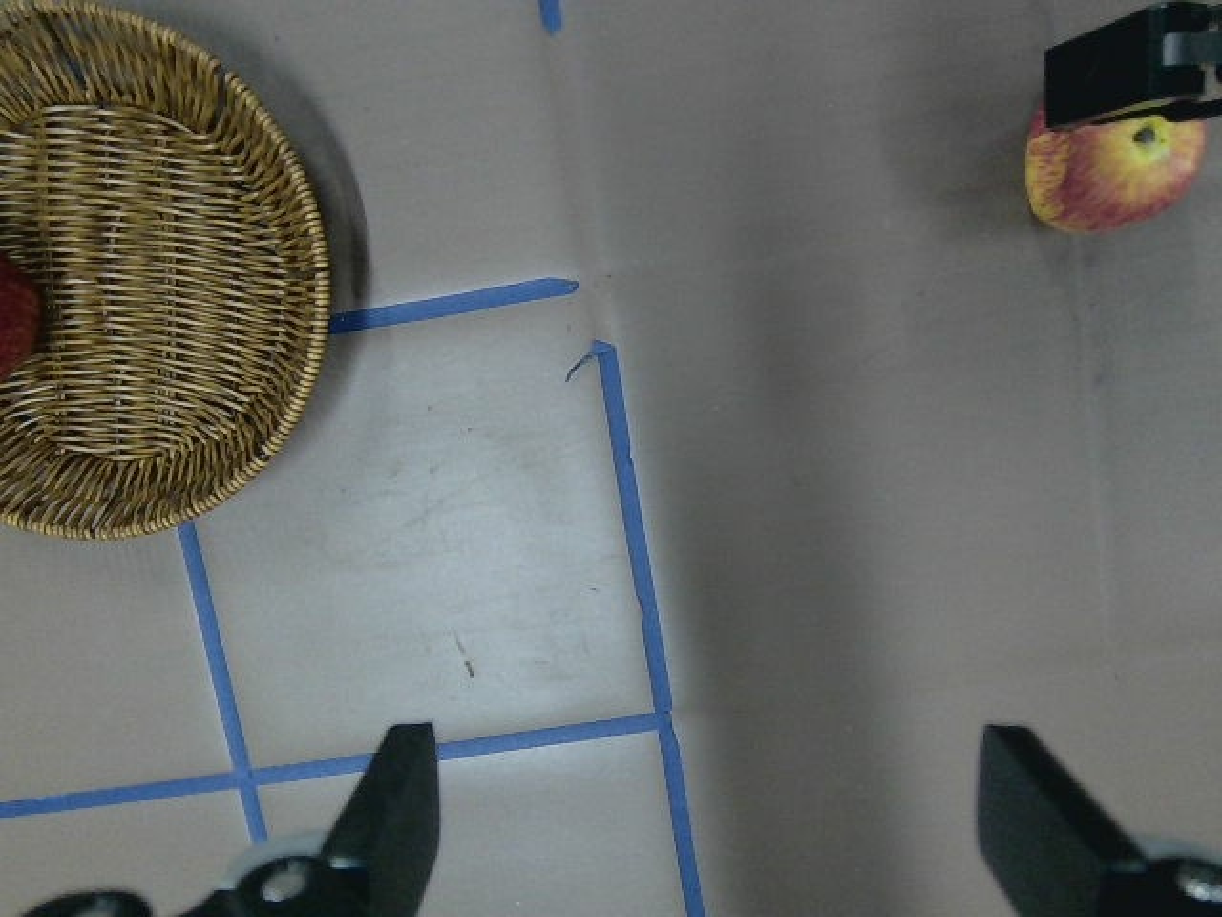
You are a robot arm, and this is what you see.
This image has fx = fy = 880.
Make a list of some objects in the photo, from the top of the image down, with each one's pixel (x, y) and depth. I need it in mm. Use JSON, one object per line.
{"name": "brown wicker basket", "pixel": [170, 235], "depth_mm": 448}
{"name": "red and yellow apple", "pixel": [20, 298], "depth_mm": 423}
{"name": "blue tape strip", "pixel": [455, 304], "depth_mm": 452}
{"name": "blue tape strip", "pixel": [210, 631], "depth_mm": 479}
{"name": "blue tape strip", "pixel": [526, 740], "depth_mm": 482}
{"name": "blue tape strip", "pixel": [358, 763], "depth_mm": 486}
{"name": "blue tape strip", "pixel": [224, 782], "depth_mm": 491}
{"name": "blue tape strip", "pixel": [690, 881], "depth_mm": 489}

